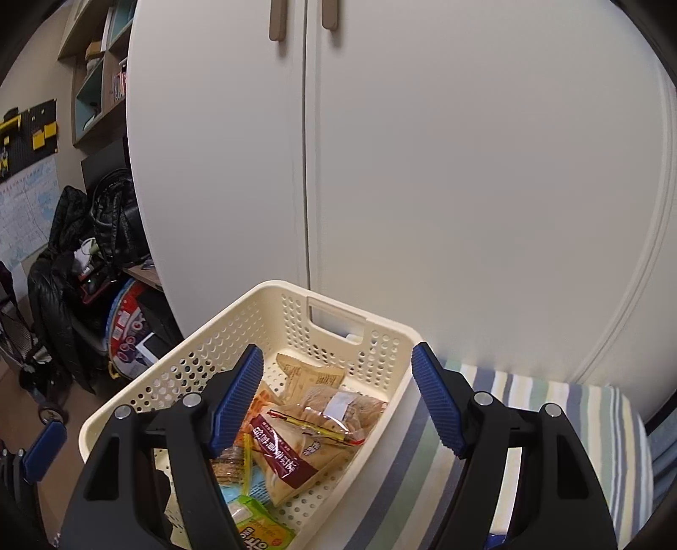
Compute the depth difference, the cream basket at pixel (405, 338) minus the spot at (293, 406). Roughly is fine. Say it as you would aloud.
three centimetres
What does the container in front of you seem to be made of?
It seems to be made of plastic.
Give me the direct distance from the white wardrobe at pixel (422, 169) to the cream basket at pixel (405, 338). Roughly is fine. Say it as you would aloud.
sixteen centimetres
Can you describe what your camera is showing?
Between your dark gripper fingers is a cream basket of packaged snacks beside a striped surface, with a white wardrobe behind it and dark jackets and shelves off to the left.
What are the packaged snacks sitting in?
The packaged snacks are in a cream basket with holes in its sides.
Between the spot at (436, 93) and the spot at (498, 408), what's the distance? Roughly is fine. Say it as you would aloud.
twenty-four centimetres
